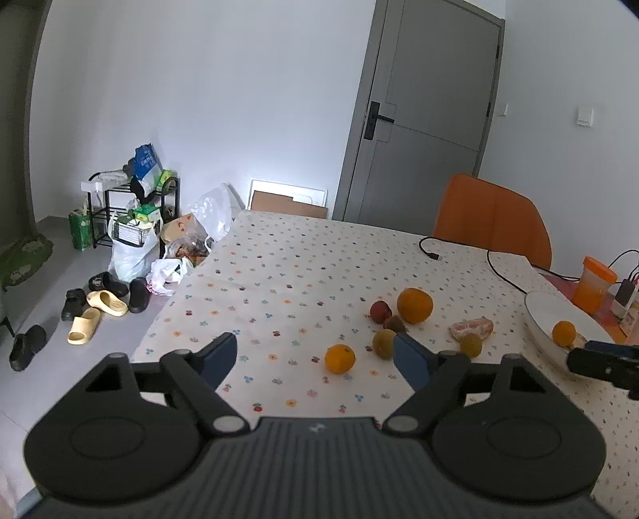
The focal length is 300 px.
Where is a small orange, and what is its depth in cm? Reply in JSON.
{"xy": [340, 357], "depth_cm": 23.4}
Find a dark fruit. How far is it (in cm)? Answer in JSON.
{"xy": [393, 323], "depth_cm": 28.8}
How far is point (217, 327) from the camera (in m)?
0.262
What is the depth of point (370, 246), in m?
0.517
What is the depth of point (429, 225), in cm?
184.0
